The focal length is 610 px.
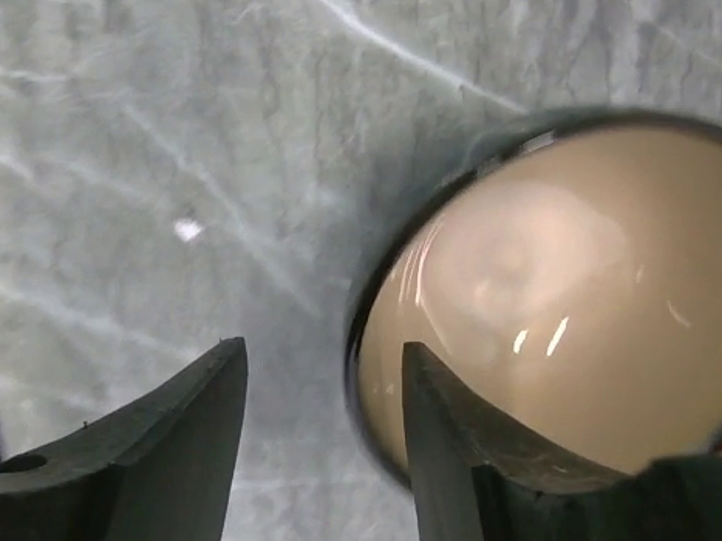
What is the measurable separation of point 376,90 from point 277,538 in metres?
0.20

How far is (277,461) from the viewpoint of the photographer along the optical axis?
24.7 centimetres

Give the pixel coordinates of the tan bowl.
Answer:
(594, 297)

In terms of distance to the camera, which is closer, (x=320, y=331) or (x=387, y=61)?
(x=387, y=61)

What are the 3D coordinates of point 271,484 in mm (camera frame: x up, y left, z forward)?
(-90, 38, 252)

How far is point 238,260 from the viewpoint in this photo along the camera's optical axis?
20.4 cm

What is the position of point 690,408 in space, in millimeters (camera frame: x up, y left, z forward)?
(-42, -100, 186)

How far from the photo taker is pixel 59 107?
0.17 m

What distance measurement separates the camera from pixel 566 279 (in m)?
0.22

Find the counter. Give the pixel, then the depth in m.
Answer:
(146, 142), 0.182 m

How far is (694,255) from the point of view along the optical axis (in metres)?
0.18

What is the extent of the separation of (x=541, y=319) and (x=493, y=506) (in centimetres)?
17.1

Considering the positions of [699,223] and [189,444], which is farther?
[699,223]

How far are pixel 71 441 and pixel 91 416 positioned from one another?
156mm

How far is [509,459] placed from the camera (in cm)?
7.7

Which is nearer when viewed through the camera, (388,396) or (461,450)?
(461,450)

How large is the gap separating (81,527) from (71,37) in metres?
0.15

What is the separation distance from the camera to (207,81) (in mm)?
177

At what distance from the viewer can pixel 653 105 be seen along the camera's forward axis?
199 millimetres
